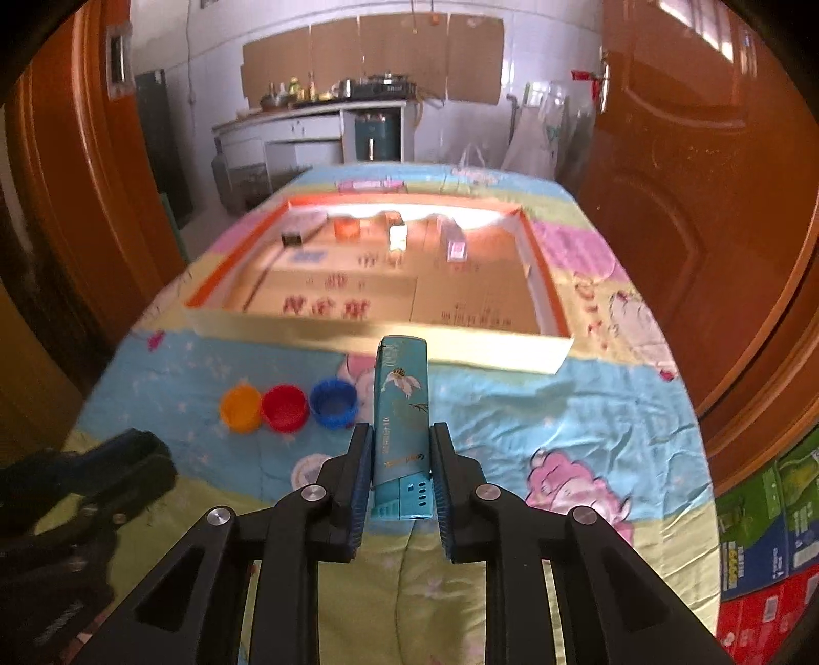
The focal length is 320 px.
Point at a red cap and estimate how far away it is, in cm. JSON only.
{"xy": [285, 409], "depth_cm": 18.7}
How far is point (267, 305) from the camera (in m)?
0.259
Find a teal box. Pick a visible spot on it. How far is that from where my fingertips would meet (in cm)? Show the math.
Where the fingertips would meet: at (406, 437), depth ≈ 12.9 cm
Teal box: at (402, 488), depth ≈ 10.8 cm
Ahead = object depth - fingertip depth = 10.8 - 12.9 = -2.1 cm
Right of the fingertips ≈ -0.2 cm
Down from the fingertips ≈ 1.4 cm
Total distance = sqrt(ahead^2 + right^2 + down^2) = sqrt((-2.1)^2 + (-0.2)^2 + 1.4^2) = 2.5 cm
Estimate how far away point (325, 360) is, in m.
0.220
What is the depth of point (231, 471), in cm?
16.2
